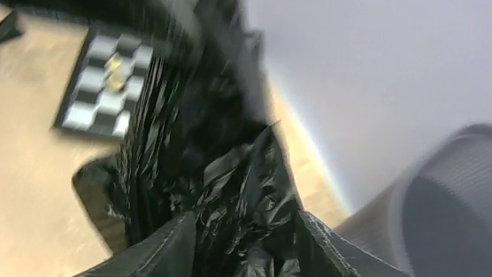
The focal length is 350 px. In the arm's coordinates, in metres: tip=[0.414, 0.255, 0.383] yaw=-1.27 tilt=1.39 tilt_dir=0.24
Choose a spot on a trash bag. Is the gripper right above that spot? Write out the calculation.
Trash bag: pixel (200, 151)
Spot straight below the gripper: (244, 218)
Error right in the picture ≈ -0.024 m
Error up in the picture ≈ 0.017 m
Picture right, in the arm's axes = (cos(yaw), sin(yaw)) = (cos(-1.27), sin(-1.27)) = (0.296, -0.955)
Picture up, in the arm's axes = (-sin(yaw), cos(yaw)) = (0.955, 0.296)
Move = error right × picture right + error up × picture up = -0.024 × (0.296, -0.955) + 0.017 × (0.955, 0.296) = (0.009, 0.028) m
Goal = tip + move = (0.414, 0.255) + (0.009, 0.028) = (0.423, 0.283) m
Length of the move = √(0.009² + 0.028²) = 0.029 m
Lined up (within 0.02 m)? 0.029 ≥ 0.02, so no
